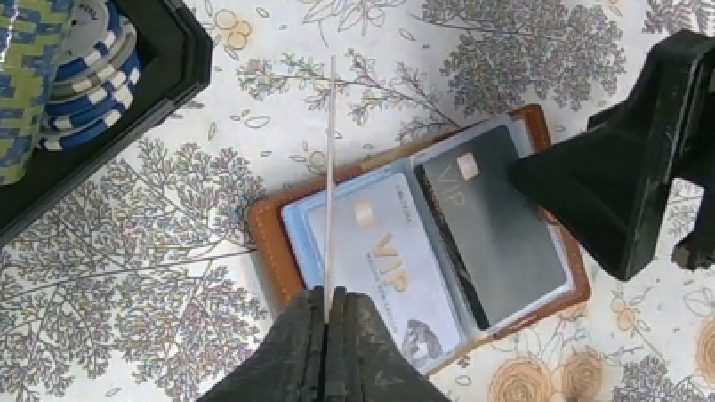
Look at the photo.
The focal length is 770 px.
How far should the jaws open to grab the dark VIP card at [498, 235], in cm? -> 4.5 cm
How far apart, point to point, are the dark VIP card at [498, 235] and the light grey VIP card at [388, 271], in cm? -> 5.4 cm
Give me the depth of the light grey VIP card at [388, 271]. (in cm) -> 34.9 cm
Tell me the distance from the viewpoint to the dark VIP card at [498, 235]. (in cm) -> 35.4 cm
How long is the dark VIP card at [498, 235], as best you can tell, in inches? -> 3.2 in
